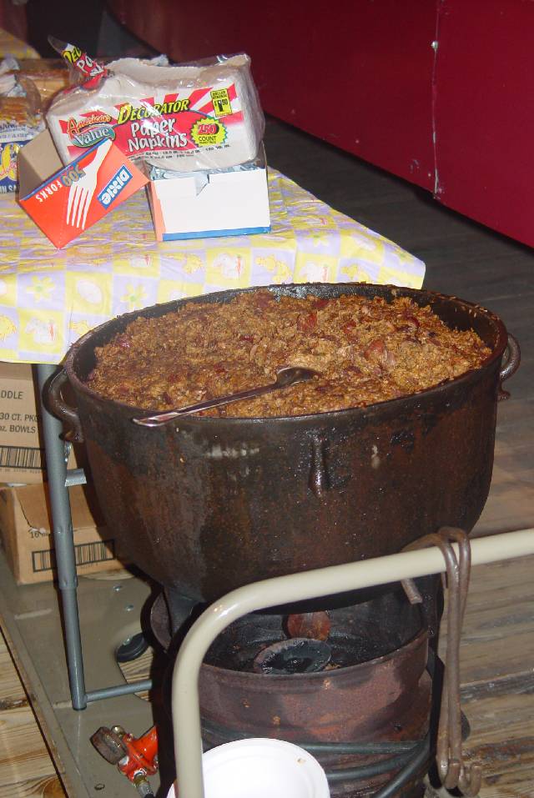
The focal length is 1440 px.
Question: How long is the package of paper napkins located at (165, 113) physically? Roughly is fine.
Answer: Around 0.3 meters

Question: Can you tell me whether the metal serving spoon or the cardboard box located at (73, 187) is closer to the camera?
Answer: The metal serving spoon

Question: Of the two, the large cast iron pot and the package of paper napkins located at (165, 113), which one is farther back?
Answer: The package of paper napkins

